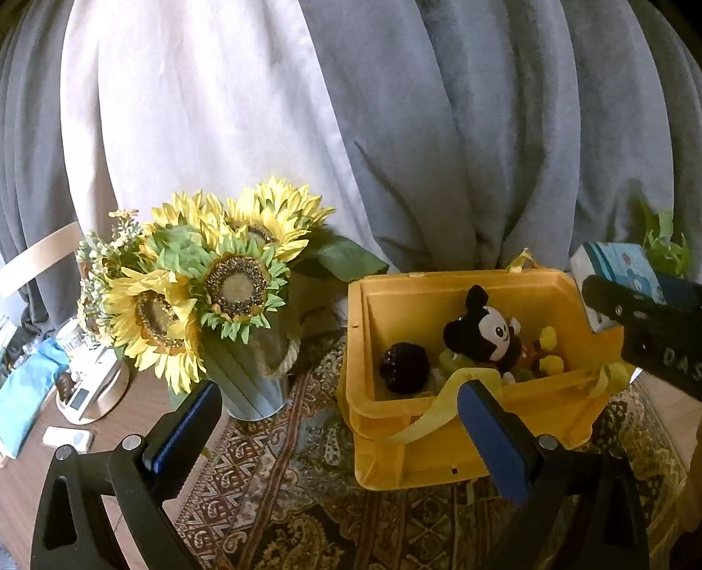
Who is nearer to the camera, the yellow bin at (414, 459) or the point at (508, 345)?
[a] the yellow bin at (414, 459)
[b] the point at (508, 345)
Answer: [a]
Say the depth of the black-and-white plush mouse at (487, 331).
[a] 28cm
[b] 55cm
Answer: [a]
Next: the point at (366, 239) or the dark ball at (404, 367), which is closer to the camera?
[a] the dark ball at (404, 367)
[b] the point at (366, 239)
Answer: [a]
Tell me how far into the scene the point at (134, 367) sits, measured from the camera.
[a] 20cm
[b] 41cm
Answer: [b]
